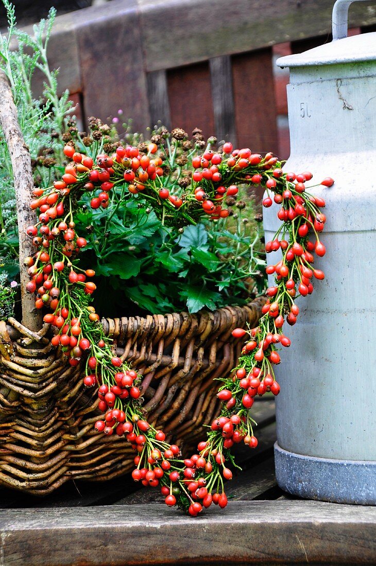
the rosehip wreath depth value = 0.958 m
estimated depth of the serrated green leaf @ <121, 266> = 1.047 m
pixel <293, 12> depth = 1.472 m
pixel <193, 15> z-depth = 1.511 m
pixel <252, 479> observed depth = 1.106 m
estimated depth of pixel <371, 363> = 0.974 m
